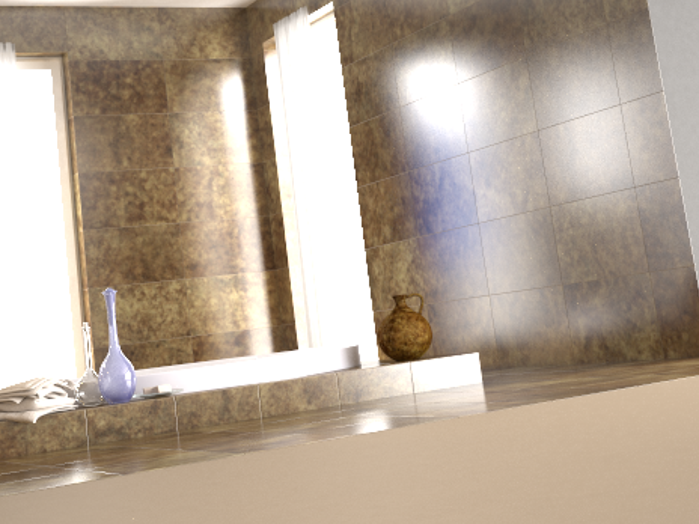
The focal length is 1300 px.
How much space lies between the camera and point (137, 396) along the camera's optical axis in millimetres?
4815

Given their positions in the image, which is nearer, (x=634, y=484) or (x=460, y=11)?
(x=634, y=484)

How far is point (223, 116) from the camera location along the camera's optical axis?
8.56m

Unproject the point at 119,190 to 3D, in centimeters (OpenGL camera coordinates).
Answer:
(-144, 45, -817)

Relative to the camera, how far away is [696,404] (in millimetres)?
3287

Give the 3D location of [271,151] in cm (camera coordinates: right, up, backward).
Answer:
(-51, 73, -853)

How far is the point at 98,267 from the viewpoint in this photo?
26.4 ft

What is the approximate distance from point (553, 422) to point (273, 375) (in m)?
2.05

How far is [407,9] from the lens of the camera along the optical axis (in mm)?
6935

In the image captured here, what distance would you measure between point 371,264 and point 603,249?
2033 mm

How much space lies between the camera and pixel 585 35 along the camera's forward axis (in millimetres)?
5690

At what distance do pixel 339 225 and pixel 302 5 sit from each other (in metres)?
1.47

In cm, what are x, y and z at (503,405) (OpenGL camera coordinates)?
(46, -42, -403)

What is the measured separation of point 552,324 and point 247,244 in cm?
293

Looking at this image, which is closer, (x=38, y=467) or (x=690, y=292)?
(x=38, y=467)

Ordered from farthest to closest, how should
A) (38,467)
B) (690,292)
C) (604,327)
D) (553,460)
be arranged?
(604,327) > (690,292) > (38,467) > (553,460)

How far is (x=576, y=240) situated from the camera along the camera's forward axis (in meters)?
5.90

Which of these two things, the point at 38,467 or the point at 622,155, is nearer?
the point at 38,467

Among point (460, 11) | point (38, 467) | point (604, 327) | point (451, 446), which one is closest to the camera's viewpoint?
point (451, 446)

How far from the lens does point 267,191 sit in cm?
864

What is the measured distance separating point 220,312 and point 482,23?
2.95 m

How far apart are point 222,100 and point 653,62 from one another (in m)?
3.86

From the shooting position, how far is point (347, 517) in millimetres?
2114
